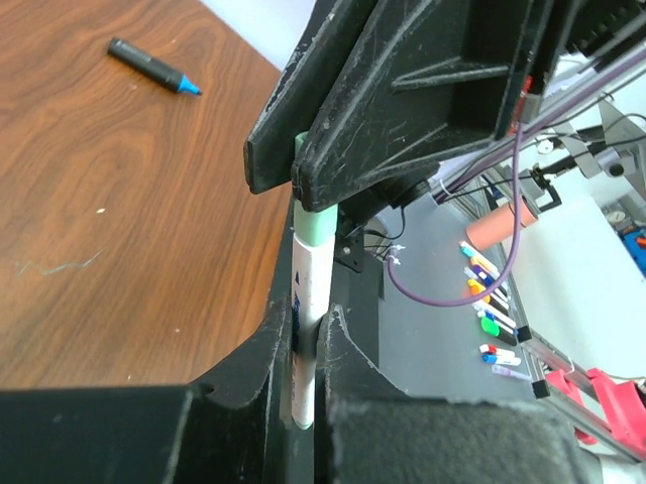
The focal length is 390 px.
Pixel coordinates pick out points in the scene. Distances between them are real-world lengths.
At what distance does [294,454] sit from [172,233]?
20.9 cm

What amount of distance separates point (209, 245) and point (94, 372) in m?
0.15

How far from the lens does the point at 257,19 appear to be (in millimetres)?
653

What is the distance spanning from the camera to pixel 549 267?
254.0 centimetres

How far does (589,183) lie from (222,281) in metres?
2.85

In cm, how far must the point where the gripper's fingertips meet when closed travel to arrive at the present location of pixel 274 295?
24.3

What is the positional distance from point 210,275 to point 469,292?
51.6cm

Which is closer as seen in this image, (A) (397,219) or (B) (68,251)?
(B) (68,251)

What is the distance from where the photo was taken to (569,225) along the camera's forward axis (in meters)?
2.59

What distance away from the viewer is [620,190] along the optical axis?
2431 mm

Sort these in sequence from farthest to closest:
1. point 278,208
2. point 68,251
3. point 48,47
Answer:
point 278,208 → point 48,47 → point 68,251

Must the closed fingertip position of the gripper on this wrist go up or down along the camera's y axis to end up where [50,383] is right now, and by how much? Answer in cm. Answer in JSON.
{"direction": "down", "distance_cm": 5.7}

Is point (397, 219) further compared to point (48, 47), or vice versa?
point (397, 219)

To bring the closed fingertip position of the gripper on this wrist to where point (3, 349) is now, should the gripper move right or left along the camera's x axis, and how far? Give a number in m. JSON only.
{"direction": "left", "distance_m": 0.176}

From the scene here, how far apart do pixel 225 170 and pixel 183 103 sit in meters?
0.09

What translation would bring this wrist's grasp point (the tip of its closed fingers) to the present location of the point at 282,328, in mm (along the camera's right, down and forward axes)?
(-5, 0, -35)

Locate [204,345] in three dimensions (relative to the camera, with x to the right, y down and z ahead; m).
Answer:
(-0.098, 0.079, 0.308)

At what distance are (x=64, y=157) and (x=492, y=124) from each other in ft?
1.04

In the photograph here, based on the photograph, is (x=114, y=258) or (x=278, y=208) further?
(x=278, y=208)

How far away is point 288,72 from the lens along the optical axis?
97 mm

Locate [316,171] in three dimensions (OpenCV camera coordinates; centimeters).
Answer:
(-0.3, -1.6, 8.6)

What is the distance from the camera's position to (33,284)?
9.72 inches

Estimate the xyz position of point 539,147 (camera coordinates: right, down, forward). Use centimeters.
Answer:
(68.3, -31.7, 126.9)

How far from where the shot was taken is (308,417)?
16.1 centimetres

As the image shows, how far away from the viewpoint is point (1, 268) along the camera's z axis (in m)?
0.24

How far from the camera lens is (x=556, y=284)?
2447mm

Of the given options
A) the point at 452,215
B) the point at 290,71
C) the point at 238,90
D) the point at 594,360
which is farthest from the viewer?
the point at 594,360
